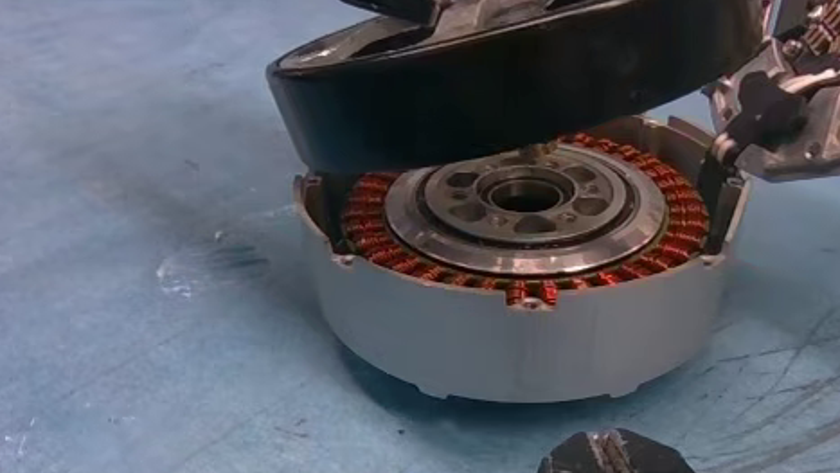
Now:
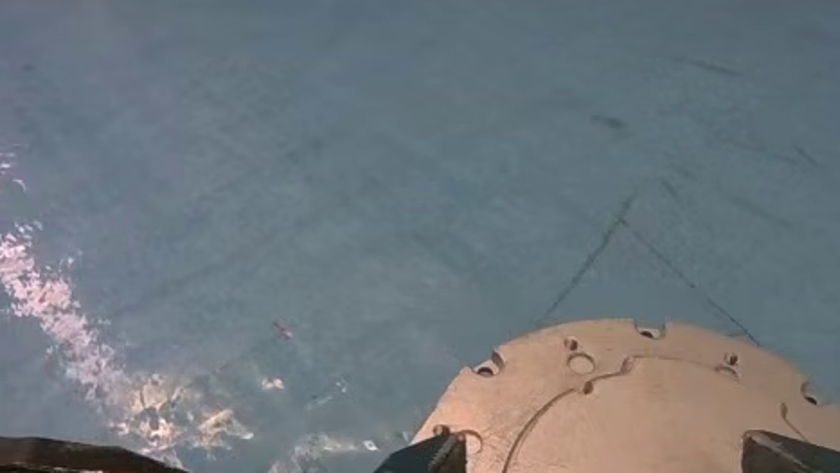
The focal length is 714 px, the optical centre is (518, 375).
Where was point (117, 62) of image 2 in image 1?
[29, 30]
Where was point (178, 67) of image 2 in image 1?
[88, 31]
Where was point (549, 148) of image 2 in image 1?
hidden
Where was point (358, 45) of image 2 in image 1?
[254, 13]
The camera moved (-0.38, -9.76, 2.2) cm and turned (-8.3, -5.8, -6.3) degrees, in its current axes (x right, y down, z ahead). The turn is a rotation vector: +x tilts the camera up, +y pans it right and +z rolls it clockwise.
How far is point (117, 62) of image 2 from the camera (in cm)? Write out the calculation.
Same point in image 1: (29, 30)
Lens distortion: small
Corrected for the turn = (29, 30) rotated by (8.3, 5.8, 6.3) degrees = (138, -132)
Parallax in y = -132 - 62 = -194 px
Pixels from centre = -132 - 375 = -507 px
Depth = (focal length × move down - pixels from centre × move ahead) / parallax = (714 × (-9.76) - (-507) × 2.2) / (-194) = (-6968.64 - (-1115.4)) / (-194) = -5853.24 / (-194) = 30.2 cm
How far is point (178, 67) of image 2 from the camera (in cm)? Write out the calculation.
Same point in image 1: (88, 31)
Lens distortion: small
Corrected for the turn = (88, 31) rotated by (8.3, 5.8, 6.3) degrees = (195, -128)
Parallax in y = -128 - 67 = -195 px
Pixels from centre = -128 - 375 = -503 px
Depth = (focal length × move down - pixels from centre × move ahead) / parallax = (714 × (-9.76) - (-503) × 2.2) / (-195) = (-6968.64 - (-1106.6)) / (-195) = -5862.04 / (-195) = 30.1 cm
